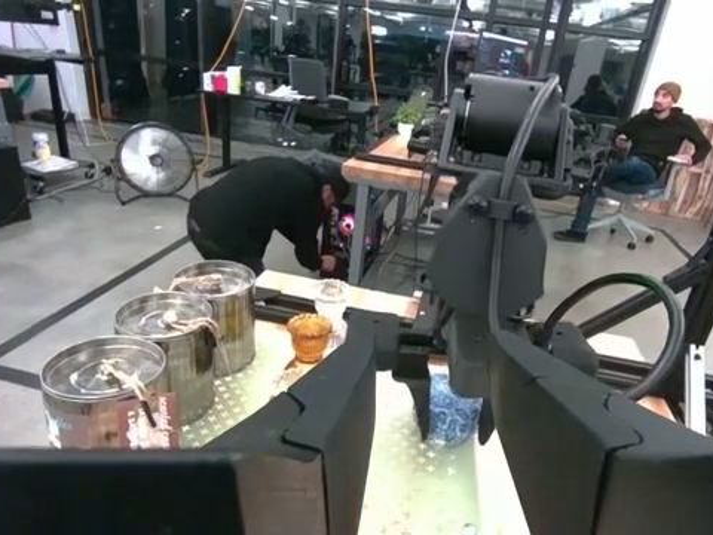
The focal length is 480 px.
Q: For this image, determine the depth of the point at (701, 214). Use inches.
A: 167.1 inches, roughly.
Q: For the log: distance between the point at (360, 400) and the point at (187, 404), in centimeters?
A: Close to 36.2 centimeters.
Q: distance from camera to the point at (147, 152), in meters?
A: The point at (147, 152) sits about 4.084 meters away.
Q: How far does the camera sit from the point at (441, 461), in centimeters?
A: Its depth is about 39.0 centimeters.
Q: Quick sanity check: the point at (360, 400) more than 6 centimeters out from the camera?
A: yes
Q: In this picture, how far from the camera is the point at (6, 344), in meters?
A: The point at (6, 344) sits about 2.200 meters away.
